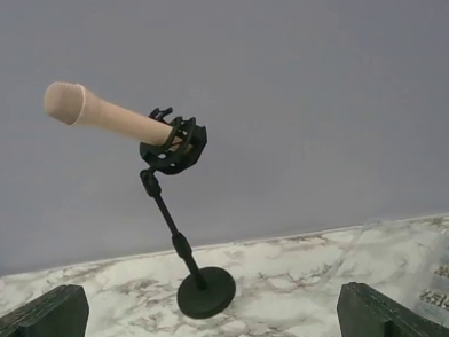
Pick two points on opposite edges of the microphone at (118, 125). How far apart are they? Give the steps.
True size ≈ 16.4 cm
Edges: (45, 91), (162, 145)
Size in pixels = √((162 - 45)² + (145 - 91)²) = 129 px
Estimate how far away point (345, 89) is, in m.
0.66
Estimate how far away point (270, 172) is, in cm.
77.9
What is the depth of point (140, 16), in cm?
61.5
